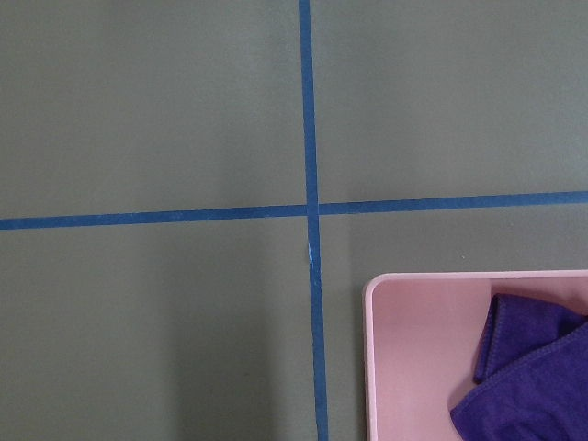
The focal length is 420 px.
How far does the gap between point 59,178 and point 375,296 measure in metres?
0.304

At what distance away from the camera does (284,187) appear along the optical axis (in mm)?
378

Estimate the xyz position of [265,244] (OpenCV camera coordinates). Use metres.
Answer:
(-0.026, 0.023, 0.375)

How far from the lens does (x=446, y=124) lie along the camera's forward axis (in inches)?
14.80

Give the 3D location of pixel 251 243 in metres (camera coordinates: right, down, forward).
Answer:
(-0.039, 0.021, 0.376)

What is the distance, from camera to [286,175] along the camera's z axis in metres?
0.379

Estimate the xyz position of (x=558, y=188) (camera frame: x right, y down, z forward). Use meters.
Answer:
(0.228, -0.026, 0.367)

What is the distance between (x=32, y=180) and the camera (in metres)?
0.389

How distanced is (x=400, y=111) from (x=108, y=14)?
0.940 ft

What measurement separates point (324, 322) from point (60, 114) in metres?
0.308

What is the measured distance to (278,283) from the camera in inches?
14.64

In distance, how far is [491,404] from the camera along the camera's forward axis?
0.337 m

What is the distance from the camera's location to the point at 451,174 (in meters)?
0.372

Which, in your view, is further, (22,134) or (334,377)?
(22,134)

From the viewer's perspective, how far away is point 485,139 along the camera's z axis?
37.3 centimetres

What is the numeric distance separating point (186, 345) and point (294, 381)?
99 millimetres

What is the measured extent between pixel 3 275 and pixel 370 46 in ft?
1.287

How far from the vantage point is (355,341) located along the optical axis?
365mm

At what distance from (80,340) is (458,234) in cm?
34.5

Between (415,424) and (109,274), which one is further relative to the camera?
(109,274)

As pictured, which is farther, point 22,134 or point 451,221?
point 22,134
